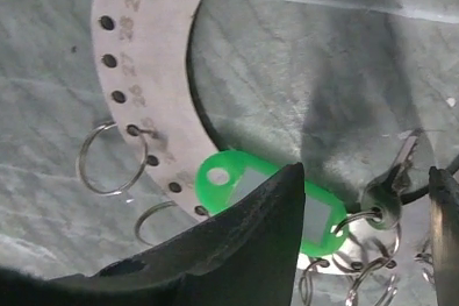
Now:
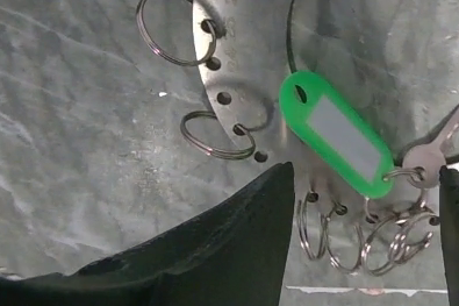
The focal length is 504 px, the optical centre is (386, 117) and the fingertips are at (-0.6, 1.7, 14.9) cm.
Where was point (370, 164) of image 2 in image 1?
[318, 220]
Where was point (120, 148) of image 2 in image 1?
[119, 251]
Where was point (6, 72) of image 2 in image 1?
[15, 211]
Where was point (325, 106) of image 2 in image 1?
[252, 177]
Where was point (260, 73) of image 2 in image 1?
[195, 160]
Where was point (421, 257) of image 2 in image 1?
[426, 298]
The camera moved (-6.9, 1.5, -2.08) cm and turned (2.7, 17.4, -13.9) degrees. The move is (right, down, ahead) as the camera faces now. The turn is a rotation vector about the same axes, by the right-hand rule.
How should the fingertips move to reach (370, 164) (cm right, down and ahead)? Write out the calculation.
Match in image 1: (318, 220)
Lens distortion: small
With the camera's turn undone = (318, 220) rotated by (-2.7, -17.4, 13.9) degrees = (120, 215)
Shift in x = 120 - 370 = -250 px
Pixels from centre = 120 - 386 = -266 px
Depth = (focal length · move right - pixels from centre · move ahead) / shift = (504 · (-6.9) - (-266) · (-2.08)) / (-250) = (-3477.6 - 553.28) / (-250) = -4030.88 / (-250) = 16.1 cm
Right of the camera = (x - centre x) · depth / focal length = (370 - 386) · 16.1 / 504 = -0.5 cm
Down from the camera = (y - centre y) · depth / focal length = (164 - 117) · 16.1 / 504 = 1.5 cm
Offset = (right, down, depth) - fingertips = (-0.5, 1.5, 16.1) - (-0.6, 1.7, 14.9) = (0.1, -0.2, 1.2) cm
Between the fingers? maybe
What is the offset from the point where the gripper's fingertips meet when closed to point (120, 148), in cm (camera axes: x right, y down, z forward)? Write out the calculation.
Match in image 1: (119, 251)
Lens distortion: small
With the camera's turn undone = (119, 251) rotated by (-2.7, -17.4, 13.9) degrees = (-167, 207)
Shift in x = -167 - 120 = -287 px
Pixels from centre = -167 - 386 = -553 px
Depth = (focal length · move right - pixels from centre · move ahead) / shift = (504 · (-6.9) - (-553) · (-2.08)) / (-287) = (-3477.6 - 1150.24) / (-287) = -4627.84 / (-287) = 16.1 cm
Right of the camera = (x - centre x) · depth / focal length = (120 - 386) · 16.1 / 504 = -8.5 cm
Down from the camera = (y - centre y) · depth / focal length = (148 - 117) · 16.1 / 504 = 1.0 cm
Offset = (right, down, depth) - fingertips = (-8.5, 1.0, 16.1) - (-0.6, 1.7, 14.9) = (-7.9, -0.7, 1.2) cm
Between the fingers? no
